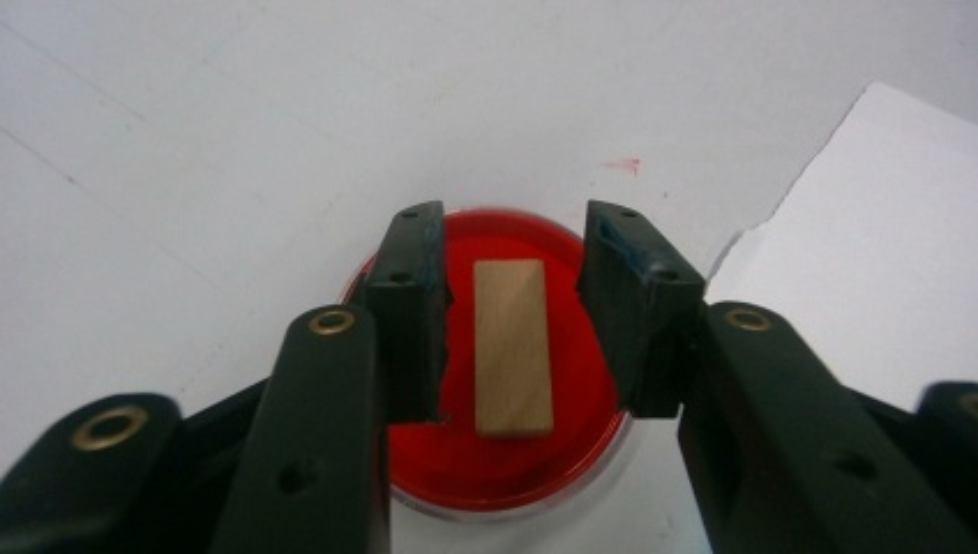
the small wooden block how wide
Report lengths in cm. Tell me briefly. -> Best guess: 1.4 centimetres.
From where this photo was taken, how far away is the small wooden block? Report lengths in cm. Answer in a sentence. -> Its depth is about 9.9 centimetres.
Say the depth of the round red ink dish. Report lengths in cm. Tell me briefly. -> About 11.5 centimetres from the camera.
